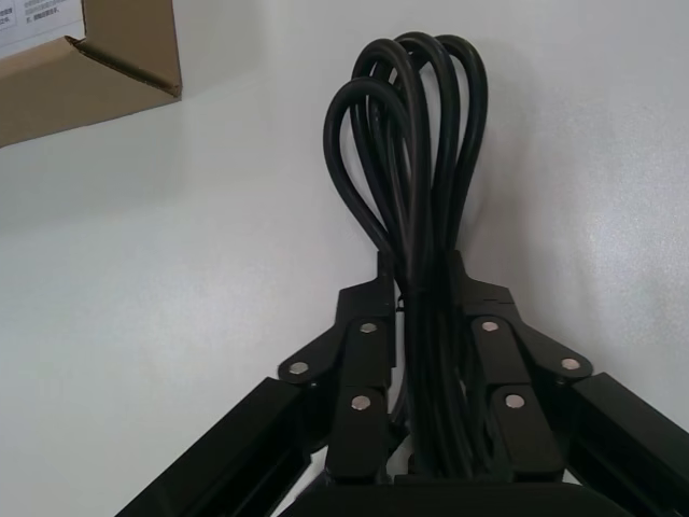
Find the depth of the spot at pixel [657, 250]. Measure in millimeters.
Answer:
172 mm or so.
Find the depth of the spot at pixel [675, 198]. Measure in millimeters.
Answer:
170 mm or so.
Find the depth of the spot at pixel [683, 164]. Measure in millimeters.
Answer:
169 mm or so.
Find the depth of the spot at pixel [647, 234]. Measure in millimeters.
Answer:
173 mm or so.
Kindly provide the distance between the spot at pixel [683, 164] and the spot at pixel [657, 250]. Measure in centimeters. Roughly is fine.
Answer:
About 3 cm, straight-line.
